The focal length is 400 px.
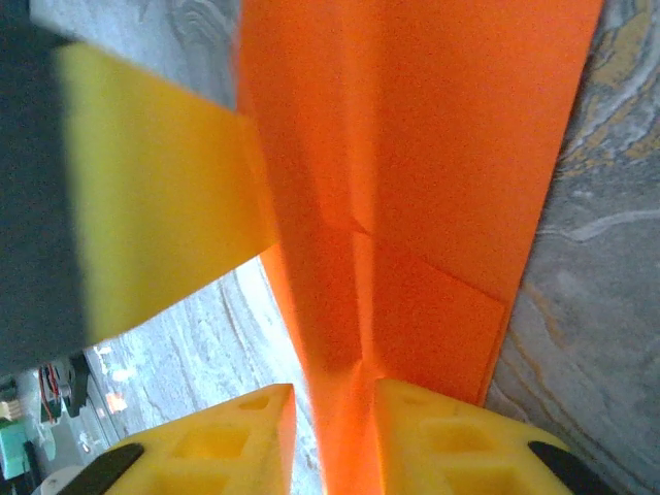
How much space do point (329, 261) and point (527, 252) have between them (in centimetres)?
4.7

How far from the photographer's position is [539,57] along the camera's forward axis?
0.213 ft

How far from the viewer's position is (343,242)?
9.9cm

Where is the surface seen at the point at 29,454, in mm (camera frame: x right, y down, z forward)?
(-452, 309, 598)

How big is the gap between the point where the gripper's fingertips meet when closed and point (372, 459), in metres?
0.023

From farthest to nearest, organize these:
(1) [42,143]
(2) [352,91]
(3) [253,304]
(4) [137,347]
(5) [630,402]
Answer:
1. (4) [137,347]
2. (3) [253,304]
3. (2) [352,91]
4. (5) [630,402]
5. (1) [42,143]

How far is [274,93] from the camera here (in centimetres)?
10.7

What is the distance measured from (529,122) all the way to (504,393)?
0.051m

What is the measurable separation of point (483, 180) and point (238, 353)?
109 millimetres

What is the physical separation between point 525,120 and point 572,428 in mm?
55

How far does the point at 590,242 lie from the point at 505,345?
25mm

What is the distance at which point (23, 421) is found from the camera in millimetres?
630

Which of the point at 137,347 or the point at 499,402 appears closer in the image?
the point at 499,402

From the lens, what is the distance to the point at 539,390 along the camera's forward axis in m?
0.074

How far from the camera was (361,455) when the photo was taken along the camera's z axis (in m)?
0.106

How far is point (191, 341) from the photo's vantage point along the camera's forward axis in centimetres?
17.5

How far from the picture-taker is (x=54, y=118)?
0.143 feet

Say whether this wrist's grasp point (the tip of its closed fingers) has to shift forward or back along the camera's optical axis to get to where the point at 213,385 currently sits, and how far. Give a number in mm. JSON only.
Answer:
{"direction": "forward", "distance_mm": 72}

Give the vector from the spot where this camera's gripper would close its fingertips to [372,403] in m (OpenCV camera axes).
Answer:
(0.009, 0.004, 0.008)

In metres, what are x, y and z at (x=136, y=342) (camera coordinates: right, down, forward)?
(-0.110, 0.054, 0.226)

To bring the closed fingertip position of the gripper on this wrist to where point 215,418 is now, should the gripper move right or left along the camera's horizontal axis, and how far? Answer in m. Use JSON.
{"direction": "left", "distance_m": 0.022}

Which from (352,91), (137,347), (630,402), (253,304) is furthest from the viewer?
(137,347)

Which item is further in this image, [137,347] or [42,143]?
[137,347]

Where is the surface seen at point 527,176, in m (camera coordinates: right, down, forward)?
(0.034, -0.012, 0.069)

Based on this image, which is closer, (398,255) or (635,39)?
(635,39)

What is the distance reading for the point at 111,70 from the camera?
0.045 metres
